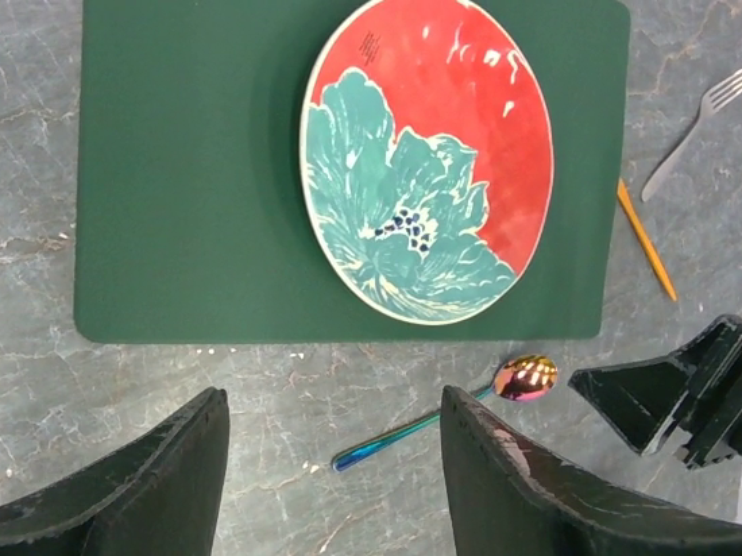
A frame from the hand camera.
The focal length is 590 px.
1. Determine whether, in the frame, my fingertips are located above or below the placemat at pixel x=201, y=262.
below
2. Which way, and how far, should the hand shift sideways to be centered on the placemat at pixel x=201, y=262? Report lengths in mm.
77 left
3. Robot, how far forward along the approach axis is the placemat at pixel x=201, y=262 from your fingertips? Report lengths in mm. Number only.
162
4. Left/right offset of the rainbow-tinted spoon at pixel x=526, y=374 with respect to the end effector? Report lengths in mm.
153 right
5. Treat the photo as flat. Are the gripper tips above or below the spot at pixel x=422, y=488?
above
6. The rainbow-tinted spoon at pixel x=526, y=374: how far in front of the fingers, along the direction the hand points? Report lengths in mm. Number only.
186
